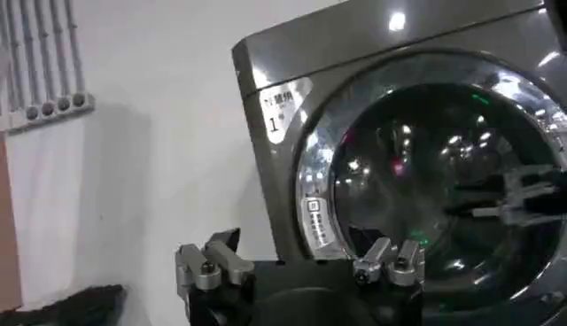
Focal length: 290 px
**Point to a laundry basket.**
I don't see any laundry basket in this image.

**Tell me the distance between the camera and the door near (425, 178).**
2.0 feet.

